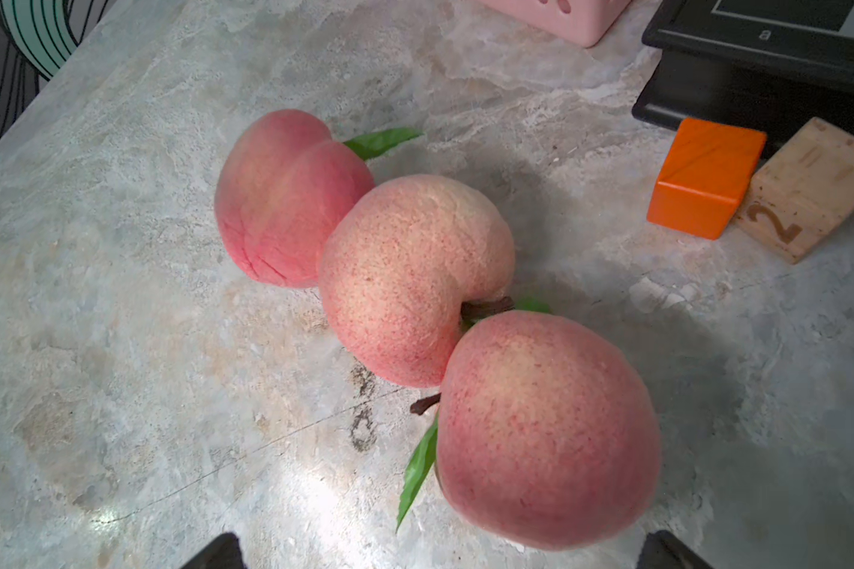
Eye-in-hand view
Operator: Reading this photo left to right like a line of text, which comes first, the orange cube located at [713, 156] or the peach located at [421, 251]?
Robot: the peach
Operator: If we keep only the pixel columns to the right of the peach's center, is the orange cube located at [713, 156]'s center kept?
Robot: yes
Operator: Judged from the camera's view, is the sentence 'the pale wooden cube located at [826, 171] is not on the gripper's right' false or true?
Robot: false
Operator: If a gradient fades the image to black at its bottom edge, which of the orange cube located at [713, 156] or the peach would be dimmed more?
Robot: the peach
